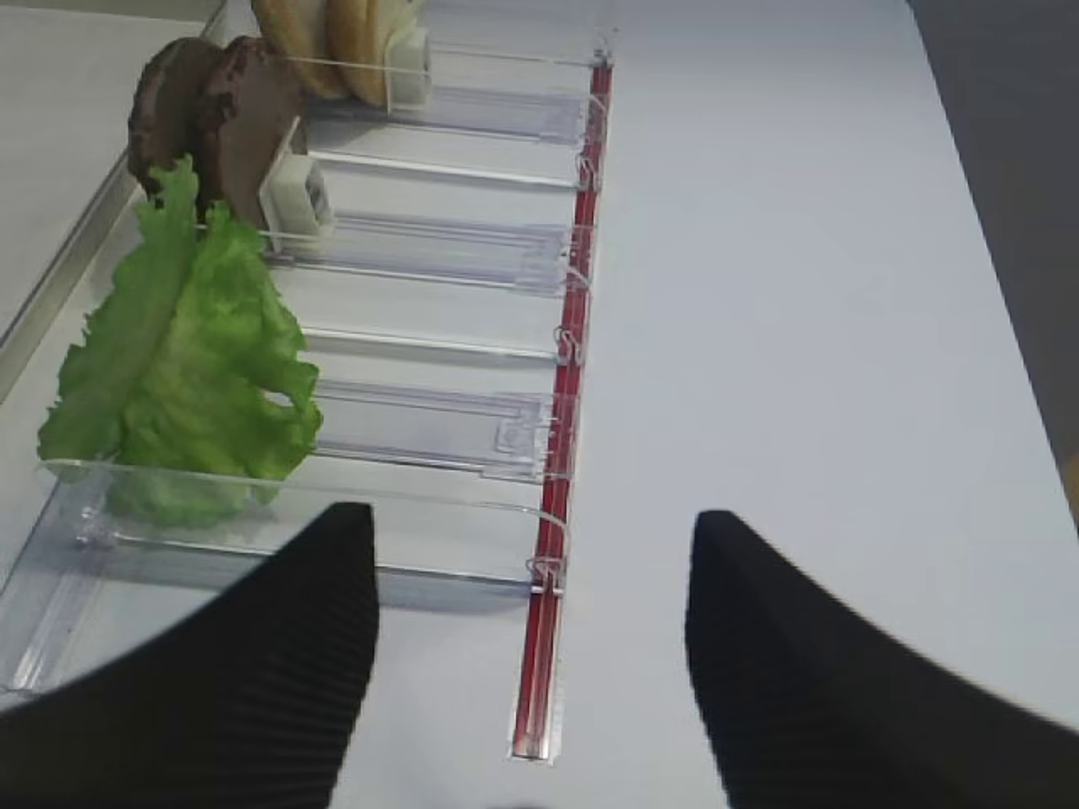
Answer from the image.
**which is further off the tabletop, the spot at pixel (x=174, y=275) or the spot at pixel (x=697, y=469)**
the spot at pixel (x=174, y=275)

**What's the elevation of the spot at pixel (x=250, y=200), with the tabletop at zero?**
47 mm

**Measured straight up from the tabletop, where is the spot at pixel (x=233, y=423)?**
44 mm

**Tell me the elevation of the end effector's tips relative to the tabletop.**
172 mm

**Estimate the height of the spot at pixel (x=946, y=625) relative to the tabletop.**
0 mm

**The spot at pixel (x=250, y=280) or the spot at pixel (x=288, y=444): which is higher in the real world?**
the spot at pixel (x=250, y=280)

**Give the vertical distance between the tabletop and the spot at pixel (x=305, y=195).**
38 mm

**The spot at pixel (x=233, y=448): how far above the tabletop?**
34 mm

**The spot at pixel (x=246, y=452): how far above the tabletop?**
35 mm

